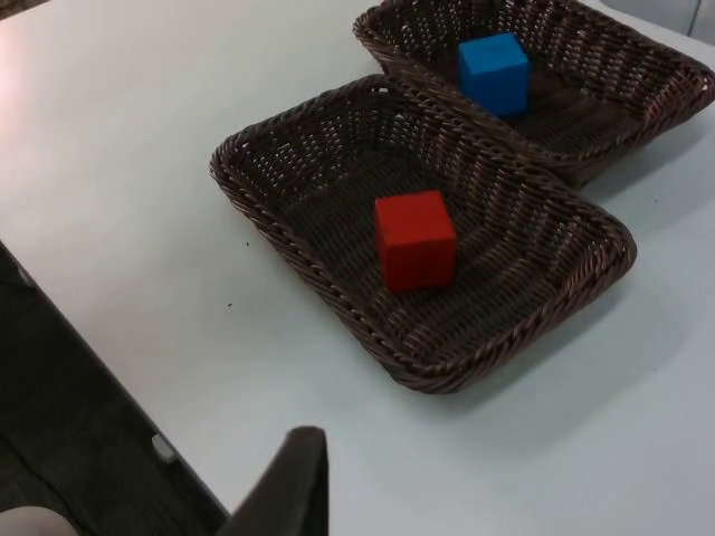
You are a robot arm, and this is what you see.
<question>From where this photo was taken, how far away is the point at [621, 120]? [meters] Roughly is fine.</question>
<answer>roughly 0.61 meters</answer>
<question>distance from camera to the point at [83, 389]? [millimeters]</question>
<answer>roughly 1365 millimeters</answer>
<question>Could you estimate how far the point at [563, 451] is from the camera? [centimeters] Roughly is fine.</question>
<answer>roughly 42 centimeters</answer>
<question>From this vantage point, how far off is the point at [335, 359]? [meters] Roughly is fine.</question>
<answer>roughly 0.48 meters</answer>
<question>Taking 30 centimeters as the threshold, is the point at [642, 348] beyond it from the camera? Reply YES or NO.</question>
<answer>YES</answer>
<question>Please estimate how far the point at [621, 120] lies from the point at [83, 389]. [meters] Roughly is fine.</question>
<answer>roughly 1.14 meters</answer>
